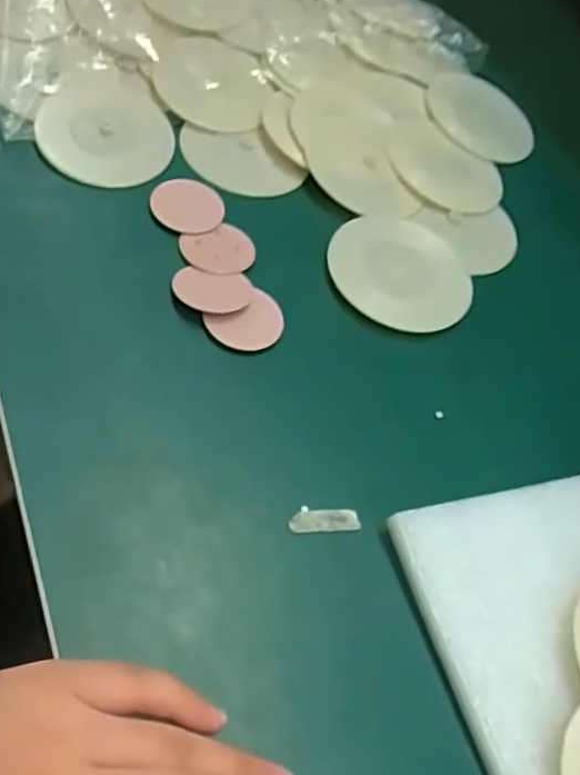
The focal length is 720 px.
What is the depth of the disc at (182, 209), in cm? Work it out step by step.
Opposite edges: (149, 206), (224, 206)
True span ≈ 4.4 cm
Apparent span = 224 - 149 = 75 px
Distance = focal length * true span / apparent span = 720 * 4.4 / 75 = 42.2 cm
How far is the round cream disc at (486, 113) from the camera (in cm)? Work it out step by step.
Opposite edges: (430, 82), (530, 153)
True span ≈ 8.9 cm
Apparent span = sqrt((530 - 430)^2 + (153 - 82)^2) = 123 px
Distance = focal length * true span / apparent span = 720 * 8.9 / 123 = 52.1 cm
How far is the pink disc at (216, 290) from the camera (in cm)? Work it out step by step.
Opposite edges: (171, 285), (251, 298)
True span ≈ 4.4 cm
Apparent span = sqrt((251 - 171)^2 + (298 - 285)^2) = 81 px
Distance = focal length * true span / apparent span = 720 * 4.4 / 81 = 39.1 cm
